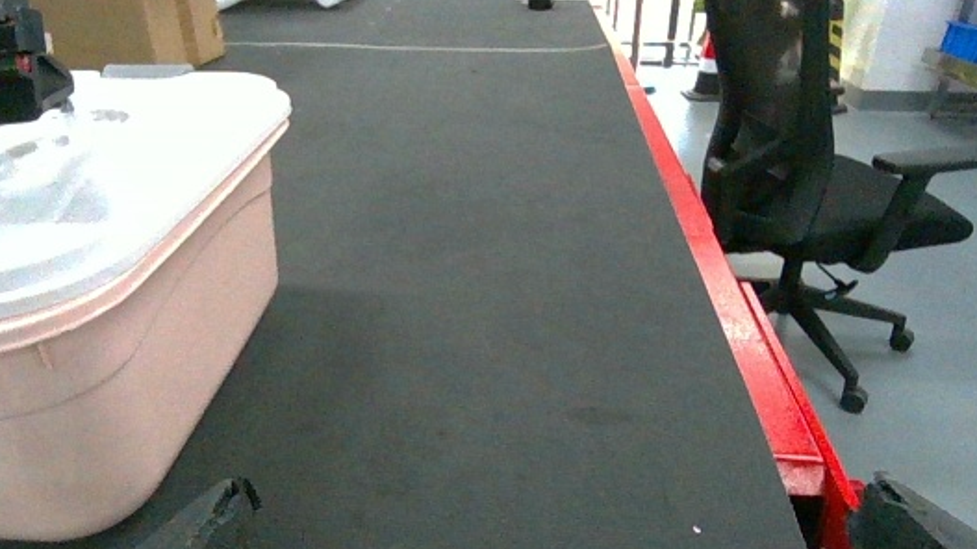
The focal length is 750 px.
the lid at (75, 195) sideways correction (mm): 194 left
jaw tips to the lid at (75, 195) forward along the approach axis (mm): 238
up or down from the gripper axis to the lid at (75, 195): down
